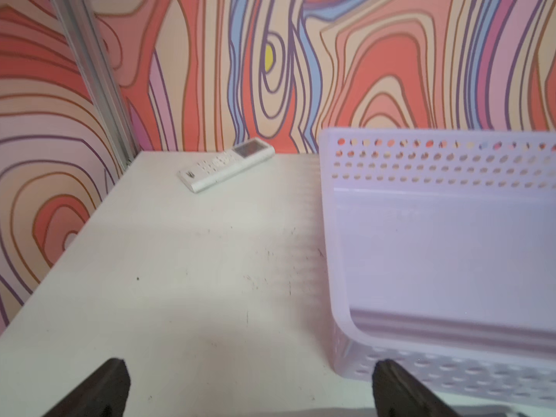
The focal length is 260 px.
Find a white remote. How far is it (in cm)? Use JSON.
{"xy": [213, 171], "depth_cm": 39.1}
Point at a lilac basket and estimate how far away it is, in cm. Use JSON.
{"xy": [472, 222], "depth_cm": 30.7}
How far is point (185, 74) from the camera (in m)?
0.425
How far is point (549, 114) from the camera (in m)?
0.395
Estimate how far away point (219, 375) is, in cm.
21.3
